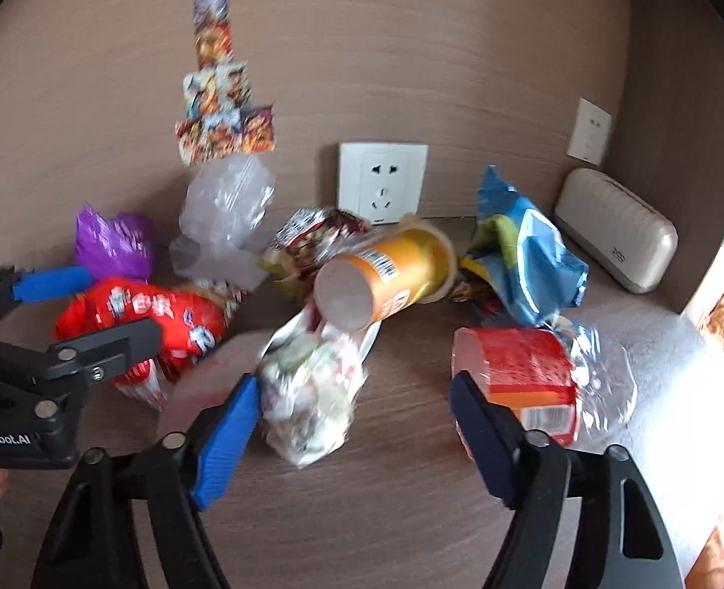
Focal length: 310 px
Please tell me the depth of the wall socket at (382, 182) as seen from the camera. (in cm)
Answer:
Approx. 27.5 centimeters
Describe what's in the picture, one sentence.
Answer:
Black gripper jaws with blue parts reach over a wood-look surface littered with crumpled wrappers, clear plastic and tipped-over containers, with outlets and a white device along the wall behind.
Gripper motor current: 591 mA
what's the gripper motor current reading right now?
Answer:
The gripper motor current reads 591 mA.
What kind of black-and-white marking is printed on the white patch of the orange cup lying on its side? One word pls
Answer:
Barcode
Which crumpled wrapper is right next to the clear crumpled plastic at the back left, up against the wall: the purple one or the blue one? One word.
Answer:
Purple
